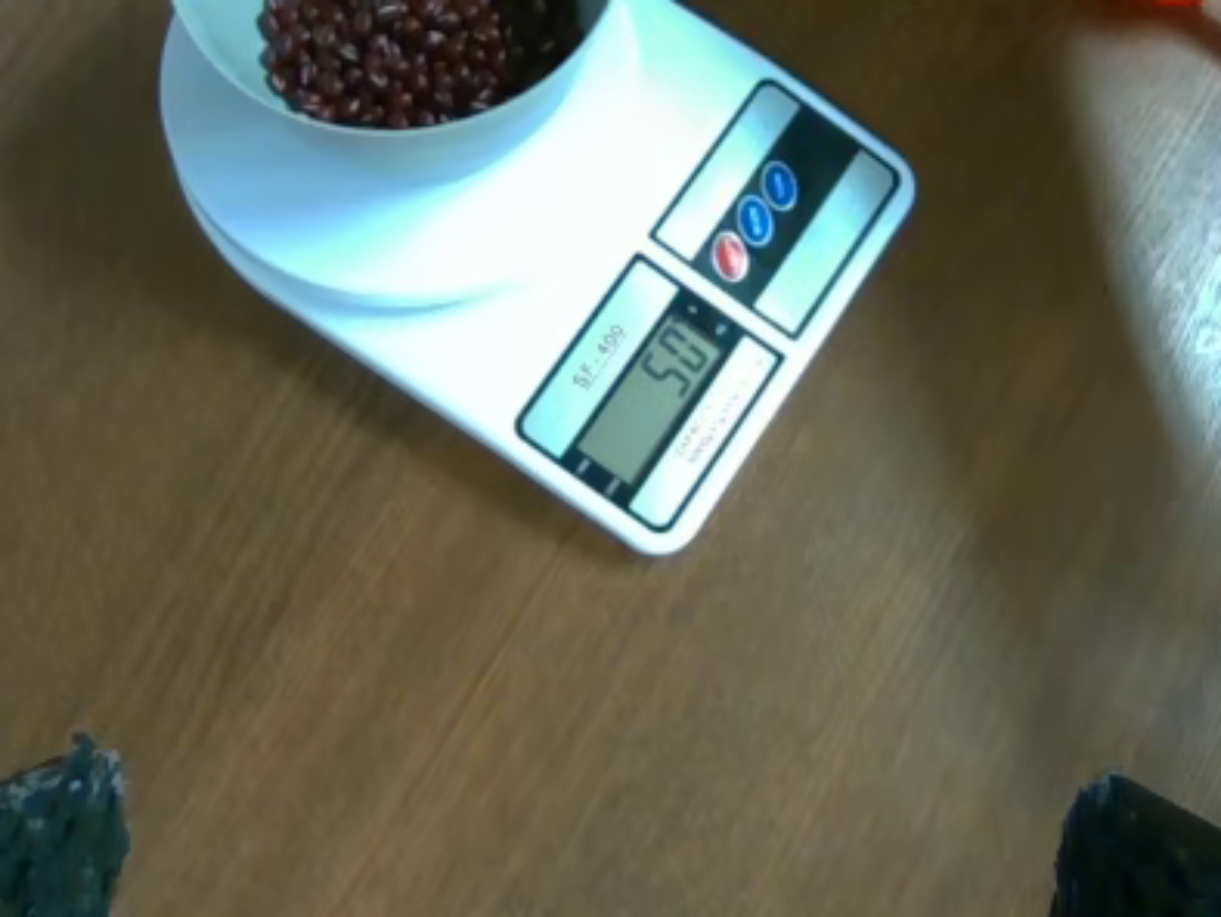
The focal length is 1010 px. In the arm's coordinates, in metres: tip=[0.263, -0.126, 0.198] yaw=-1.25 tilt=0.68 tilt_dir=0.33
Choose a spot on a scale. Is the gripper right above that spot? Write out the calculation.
Scale: at (596, 292)
Where the gripper would land: (608, 734)
Gap right in the picture ≈ -0.005 m
Gap up in the picture ≈ 0.129 m
Picture right, in the arm's axes = (cos(yaw), sin(yaw)) = (cos(-1.25), sin(-1.25)) = (0.315, -0.949)
Picture up, in the arm's axes = (-sin(yaw), cos(yaw)) = (0.949, 0.315)
Move = gap right × picture right + gap up × picture up = -0.005 × (0.315, -0.949) + 0.129 × (0.949, 0.315) = (0.121, 0.045) m
Target = tip + move = (0.263, -0.126) + (0.121, 0.045) = (0.384, -0.081) m
Length of the move = √(0.121² + 0.045²) = 0.129 m
Lined up (within 0.02 m)? 0.129 ≥ 0.02, so no
